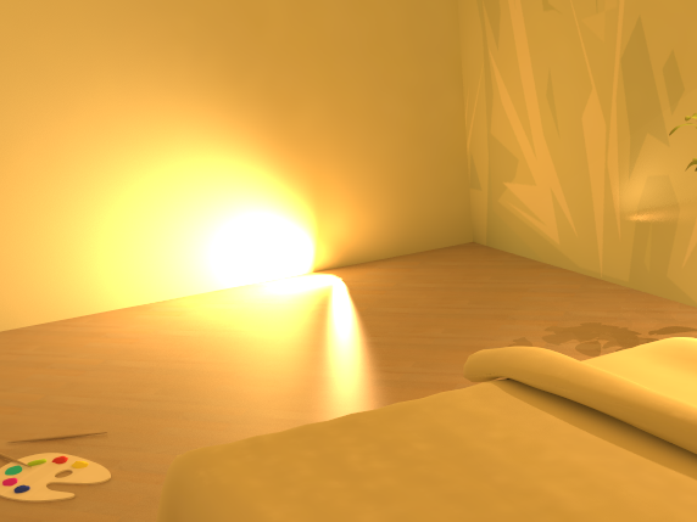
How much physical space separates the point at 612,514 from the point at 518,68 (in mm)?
3481

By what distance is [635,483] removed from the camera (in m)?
1.80

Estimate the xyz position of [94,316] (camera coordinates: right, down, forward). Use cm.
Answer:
(-113, 25, 474)

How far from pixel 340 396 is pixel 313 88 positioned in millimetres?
1984

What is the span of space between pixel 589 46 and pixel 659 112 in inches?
18.6

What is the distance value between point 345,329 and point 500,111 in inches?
58.6

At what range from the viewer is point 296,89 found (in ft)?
16.5

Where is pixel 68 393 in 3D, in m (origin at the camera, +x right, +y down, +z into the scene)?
(-0.99, 0.47, 3.75)

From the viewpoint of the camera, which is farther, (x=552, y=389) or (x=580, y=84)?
(x=580, y=84)

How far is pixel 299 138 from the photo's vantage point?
16.6ft

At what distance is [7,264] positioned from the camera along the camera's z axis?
4595 millimetres

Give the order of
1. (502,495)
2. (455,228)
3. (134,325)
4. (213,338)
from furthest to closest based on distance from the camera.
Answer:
(455,228) → (134,325) → (213,338) → (502,495)

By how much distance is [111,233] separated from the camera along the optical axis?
477 centimetres

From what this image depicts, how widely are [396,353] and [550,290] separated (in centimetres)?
95

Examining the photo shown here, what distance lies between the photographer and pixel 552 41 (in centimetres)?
467

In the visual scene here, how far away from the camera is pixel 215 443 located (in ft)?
10.5

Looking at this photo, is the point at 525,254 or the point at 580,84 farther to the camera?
the point at 525,254

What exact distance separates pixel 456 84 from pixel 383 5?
0.55m

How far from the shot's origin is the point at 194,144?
4.86 meters

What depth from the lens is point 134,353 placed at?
13.6 feet

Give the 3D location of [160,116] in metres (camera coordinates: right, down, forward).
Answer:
(-0.84, -0.65, 4.77)

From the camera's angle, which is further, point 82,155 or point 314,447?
point 82,155

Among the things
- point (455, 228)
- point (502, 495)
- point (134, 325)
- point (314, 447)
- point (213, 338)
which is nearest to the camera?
point (502, 495)
